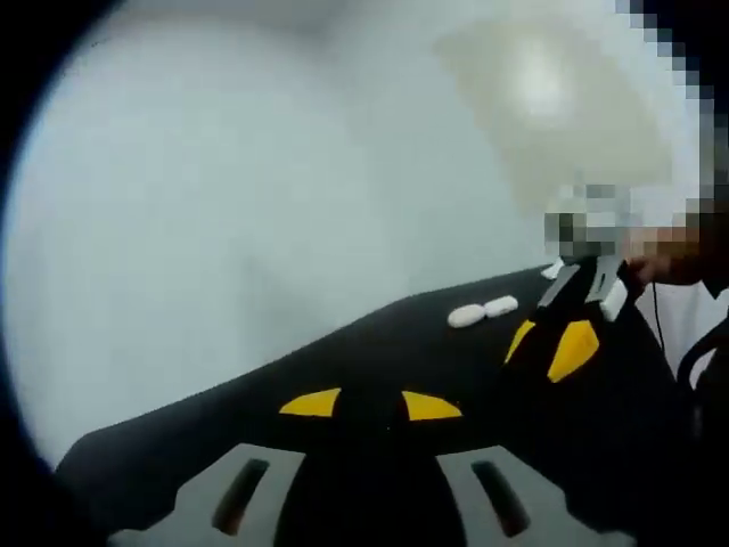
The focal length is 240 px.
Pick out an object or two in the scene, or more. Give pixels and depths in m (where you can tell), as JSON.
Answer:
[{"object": "black table", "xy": [228, 433], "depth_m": 0.215}, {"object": "plain white wall", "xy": [228, 205], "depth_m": 0.527}, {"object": "thin cable", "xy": [660, 331]}]

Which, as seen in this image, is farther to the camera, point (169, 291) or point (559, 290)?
point (169, 291)

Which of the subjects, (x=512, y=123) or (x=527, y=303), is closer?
(x=527, y=303)

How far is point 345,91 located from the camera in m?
0.86

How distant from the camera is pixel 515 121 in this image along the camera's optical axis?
0.51 m

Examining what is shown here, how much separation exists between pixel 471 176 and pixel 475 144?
11.0cm

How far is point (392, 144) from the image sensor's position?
81.1cm

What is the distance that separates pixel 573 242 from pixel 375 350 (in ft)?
1.12

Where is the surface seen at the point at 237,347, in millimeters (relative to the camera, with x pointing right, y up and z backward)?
(-319, -155, -495)

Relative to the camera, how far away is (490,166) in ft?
2.02

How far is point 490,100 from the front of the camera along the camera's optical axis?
1.735ft

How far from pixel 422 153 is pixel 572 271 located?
71.5cm

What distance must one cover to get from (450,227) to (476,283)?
21.0 centimetres

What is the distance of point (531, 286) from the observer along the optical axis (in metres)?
0.43

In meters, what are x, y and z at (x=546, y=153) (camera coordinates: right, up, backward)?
(0.500, 0.368, -0.484)

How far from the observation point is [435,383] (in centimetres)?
22.9

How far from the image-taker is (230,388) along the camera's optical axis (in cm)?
39.4

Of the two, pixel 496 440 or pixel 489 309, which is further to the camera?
pixel 489 309
